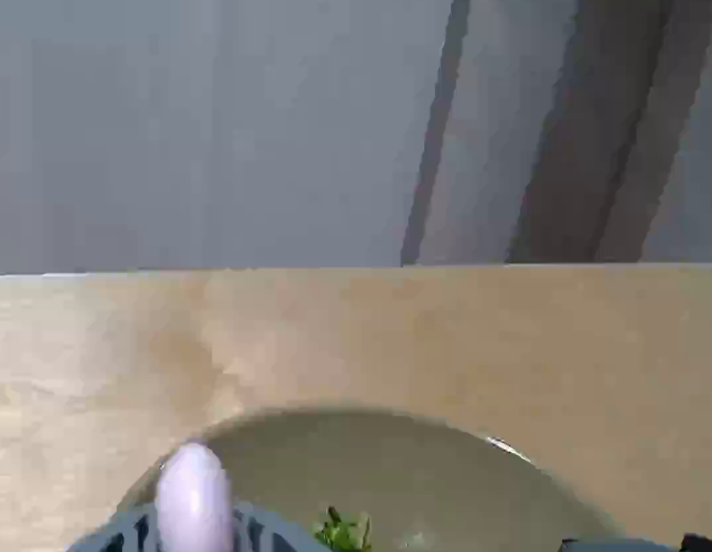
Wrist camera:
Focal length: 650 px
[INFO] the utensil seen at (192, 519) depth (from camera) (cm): 9.9
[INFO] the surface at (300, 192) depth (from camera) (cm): 187.9
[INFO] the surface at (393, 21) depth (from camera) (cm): 170.5
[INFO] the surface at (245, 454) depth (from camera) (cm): 30.7
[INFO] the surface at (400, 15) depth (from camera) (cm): 170.4
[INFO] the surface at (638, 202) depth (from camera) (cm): 235.8
